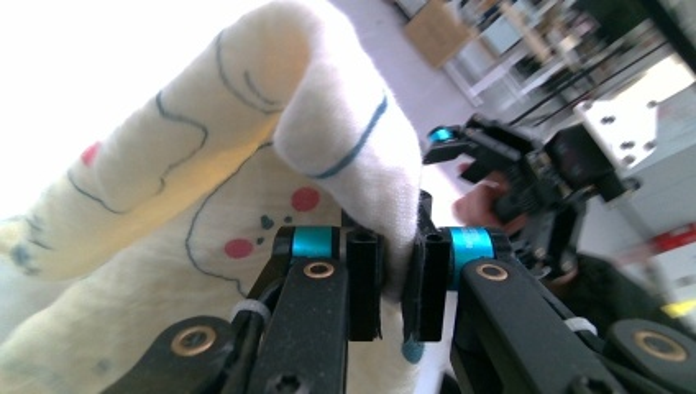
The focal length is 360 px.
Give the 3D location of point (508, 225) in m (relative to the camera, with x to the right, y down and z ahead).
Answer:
(0.140, 0.025, 0.312)

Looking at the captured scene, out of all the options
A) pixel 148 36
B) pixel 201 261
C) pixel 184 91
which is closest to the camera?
pixel 184 91

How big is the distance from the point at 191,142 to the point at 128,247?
0.050 m

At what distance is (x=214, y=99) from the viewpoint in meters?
0.092

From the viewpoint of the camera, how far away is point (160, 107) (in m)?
0.095

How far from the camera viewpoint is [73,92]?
21.7 centimetres

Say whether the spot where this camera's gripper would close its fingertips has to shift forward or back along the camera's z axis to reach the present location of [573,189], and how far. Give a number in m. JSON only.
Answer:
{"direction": "forward", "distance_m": 0.149}

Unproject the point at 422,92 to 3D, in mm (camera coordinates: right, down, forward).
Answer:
(525, -736, 2511)

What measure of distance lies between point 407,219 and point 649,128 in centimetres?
25.0

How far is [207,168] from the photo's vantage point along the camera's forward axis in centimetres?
10.4

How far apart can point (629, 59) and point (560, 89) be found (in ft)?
2.116

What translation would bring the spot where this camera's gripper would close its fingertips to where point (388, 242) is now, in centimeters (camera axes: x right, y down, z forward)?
(0.0, 0.3, -3.0)

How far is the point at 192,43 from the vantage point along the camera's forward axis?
30.8 cm

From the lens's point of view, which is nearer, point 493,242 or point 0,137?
point 493,242

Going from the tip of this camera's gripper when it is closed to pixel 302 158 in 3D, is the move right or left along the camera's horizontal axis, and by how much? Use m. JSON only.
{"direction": "left", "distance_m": 0.019}

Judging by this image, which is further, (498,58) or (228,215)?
(498,58)

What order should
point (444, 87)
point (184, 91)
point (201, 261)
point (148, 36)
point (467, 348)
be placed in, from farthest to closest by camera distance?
point (444, 87), point (148, 36), point (201, 261), point (184, 91), point (467, 348)

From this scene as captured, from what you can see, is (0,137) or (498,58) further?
(498,58)

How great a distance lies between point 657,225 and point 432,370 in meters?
5.226

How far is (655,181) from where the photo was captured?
13.577 feet

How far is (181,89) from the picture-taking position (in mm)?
93

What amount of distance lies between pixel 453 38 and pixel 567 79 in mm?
1920

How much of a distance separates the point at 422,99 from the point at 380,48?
45.1 centimetres

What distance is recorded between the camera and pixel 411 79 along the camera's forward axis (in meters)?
2.504

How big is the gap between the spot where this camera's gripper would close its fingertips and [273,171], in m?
0.036

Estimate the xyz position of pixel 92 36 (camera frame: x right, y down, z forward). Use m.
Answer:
(-0.178, -0.112, 0.246)

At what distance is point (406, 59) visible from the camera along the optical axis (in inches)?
104.38
